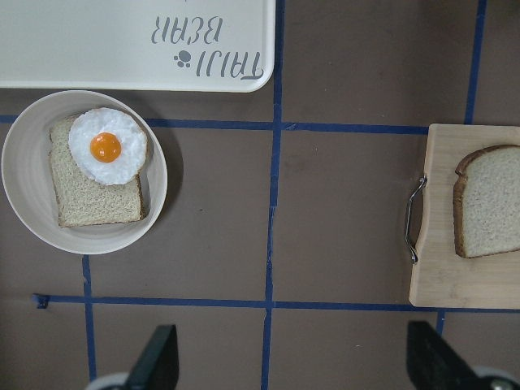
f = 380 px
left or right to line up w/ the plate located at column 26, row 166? left
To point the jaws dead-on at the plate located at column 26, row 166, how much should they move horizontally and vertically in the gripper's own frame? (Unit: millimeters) left by 305 mm, up by 64 mm
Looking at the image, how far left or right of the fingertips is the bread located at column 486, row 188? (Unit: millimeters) right by 260 mm
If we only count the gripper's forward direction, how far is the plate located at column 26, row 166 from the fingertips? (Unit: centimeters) 31.3 cm
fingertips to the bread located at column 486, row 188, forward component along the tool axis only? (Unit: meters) 0.300 m
